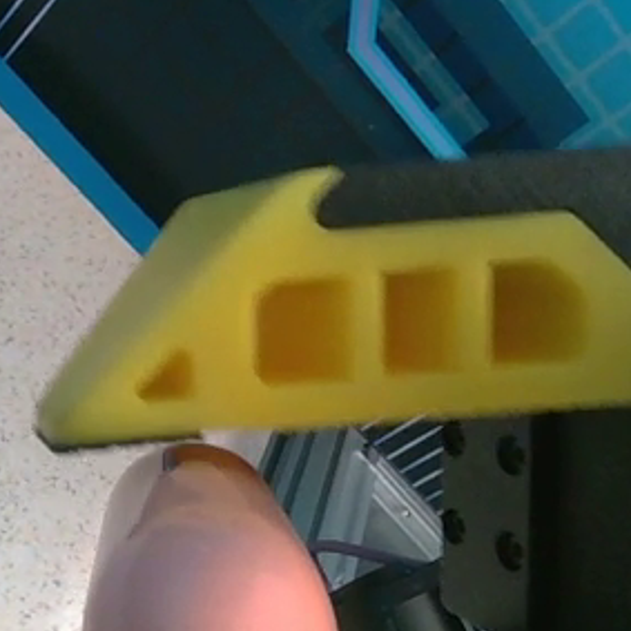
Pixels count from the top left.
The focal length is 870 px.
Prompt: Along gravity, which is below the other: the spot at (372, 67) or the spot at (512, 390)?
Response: the spot at (372, 67)

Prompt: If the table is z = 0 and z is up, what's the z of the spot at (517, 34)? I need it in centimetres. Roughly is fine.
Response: 29 centimetres

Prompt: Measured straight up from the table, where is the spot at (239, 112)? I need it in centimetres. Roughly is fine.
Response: 11 centimetres

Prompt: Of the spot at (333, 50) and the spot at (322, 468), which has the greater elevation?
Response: the spot at (333, 50)

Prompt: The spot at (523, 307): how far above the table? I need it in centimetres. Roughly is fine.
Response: 32 centimetres

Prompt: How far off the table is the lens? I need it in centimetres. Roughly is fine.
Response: 34 centimetres

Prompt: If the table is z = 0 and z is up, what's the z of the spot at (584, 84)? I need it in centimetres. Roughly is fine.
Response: 30 centimetres

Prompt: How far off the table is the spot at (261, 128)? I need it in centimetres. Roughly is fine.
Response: 11 centimetres

